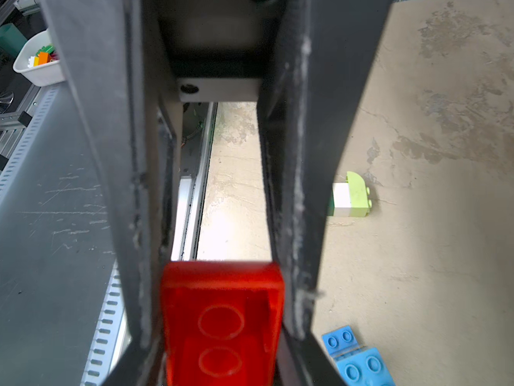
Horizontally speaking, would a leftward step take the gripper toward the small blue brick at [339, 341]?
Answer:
no
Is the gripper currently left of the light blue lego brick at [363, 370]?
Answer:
yes
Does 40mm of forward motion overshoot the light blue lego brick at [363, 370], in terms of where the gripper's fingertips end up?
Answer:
no
